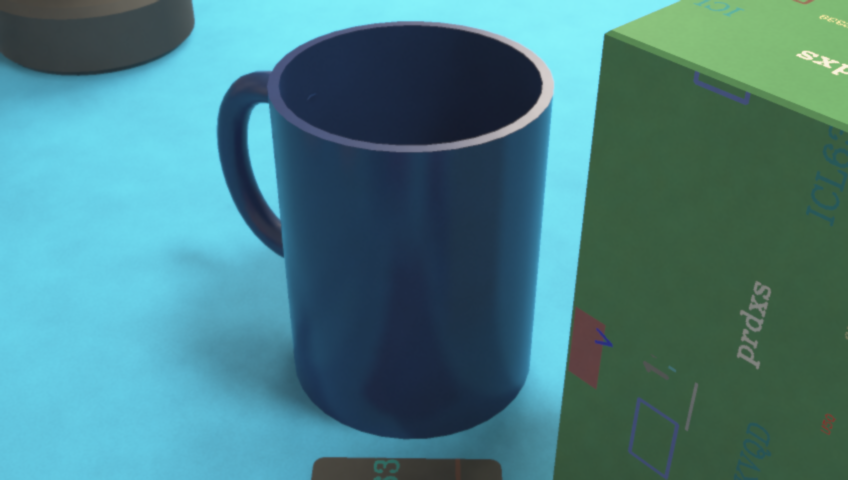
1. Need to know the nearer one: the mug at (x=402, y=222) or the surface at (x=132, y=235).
the mug at (x=402, y=222)
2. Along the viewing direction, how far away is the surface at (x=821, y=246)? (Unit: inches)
roughly 6.3 inches
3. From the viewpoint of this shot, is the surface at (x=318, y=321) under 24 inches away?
yes
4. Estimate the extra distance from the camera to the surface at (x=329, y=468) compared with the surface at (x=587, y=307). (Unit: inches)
roughly 2.9 inches
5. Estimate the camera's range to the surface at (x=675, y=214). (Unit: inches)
roughly 7.2 inches
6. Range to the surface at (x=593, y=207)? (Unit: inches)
roughly 7.8 inches
